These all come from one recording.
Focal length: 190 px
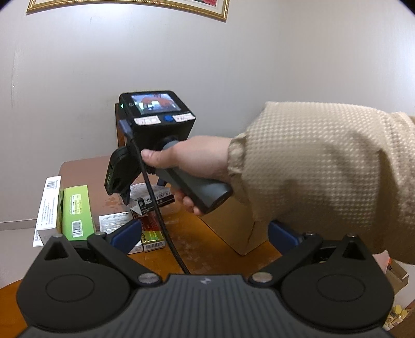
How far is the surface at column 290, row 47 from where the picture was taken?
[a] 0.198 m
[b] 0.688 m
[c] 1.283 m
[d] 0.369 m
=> [c]
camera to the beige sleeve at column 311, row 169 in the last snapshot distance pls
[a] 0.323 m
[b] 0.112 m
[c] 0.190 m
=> [b]
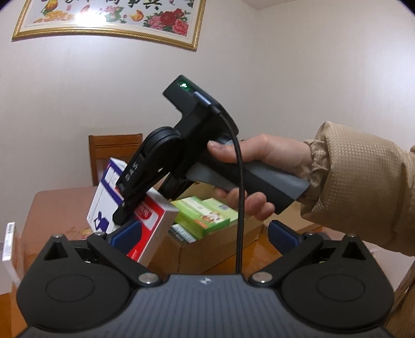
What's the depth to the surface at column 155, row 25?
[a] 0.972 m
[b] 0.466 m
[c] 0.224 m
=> [a]
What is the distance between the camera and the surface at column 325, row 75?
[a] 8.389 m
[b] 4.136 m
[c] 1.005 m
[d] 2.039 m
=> [c]
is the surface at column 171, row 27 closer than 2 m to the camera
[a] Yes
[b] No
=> [a]
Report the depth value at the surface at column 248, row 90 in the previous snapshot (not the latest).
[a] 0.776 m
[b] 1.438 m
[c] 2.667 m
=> [b]
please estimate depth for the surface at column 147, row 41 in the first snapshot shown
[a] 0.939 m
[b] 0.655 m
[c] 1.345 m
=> [a]
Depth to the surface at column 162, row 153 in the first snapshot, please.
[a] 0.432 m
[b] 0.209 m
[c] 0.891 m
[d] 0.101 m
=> [b]
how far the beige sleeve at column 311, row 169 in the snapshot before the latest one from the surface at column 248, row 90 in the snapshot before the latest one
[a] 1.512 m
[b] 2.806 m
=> [a]
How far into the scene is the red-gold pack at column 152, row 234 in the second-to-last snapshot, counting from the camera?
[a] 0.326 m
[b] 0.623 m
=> [a]
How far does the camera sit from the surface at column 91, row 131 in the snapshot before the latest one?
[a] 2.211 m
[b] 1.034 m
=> [b]
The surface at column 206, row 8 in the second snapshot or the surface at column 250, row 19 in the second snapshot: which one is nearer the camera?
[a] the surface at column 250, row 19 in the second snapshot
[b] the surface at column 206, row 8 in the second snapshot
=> [b]
